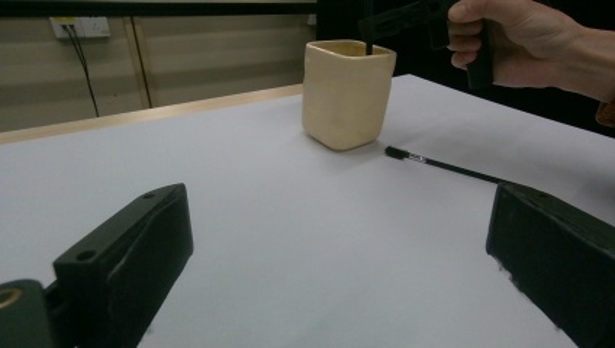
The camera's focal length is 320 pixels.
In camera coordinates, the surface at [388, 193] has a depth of 30.8 cm.
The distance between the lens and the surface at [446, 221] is 27.9 cm.
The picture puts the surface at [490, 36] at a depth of 33.2 cm.
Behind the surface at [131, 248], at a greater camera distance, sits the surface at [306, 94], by 30.5 cm.
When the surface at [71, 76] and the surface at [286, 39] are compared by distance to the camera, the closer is the surface at [71, 76].
